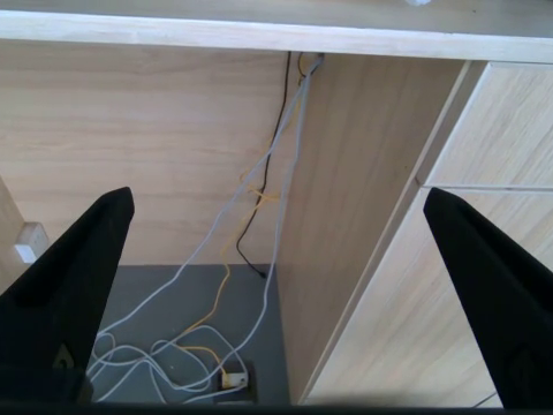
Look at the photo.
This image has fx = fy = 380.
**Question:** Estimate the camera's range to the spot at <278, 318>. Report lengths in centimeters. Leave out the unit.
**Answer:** 110.8

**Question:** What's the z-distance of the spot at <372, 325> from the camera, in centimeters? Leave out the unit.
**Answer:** 57.0

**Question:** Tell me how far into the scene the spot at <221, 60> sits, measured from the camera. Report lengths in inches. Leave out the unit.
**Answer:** 29.7

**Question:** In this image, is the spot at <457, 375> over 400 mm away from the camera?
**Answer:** yes

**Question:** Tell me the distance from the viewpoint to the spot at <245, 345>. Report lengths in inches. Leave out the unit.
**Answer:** 41.4

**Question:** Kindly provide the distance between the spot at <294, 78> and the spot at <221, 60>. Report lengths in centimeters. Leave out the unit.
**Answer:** 14.9

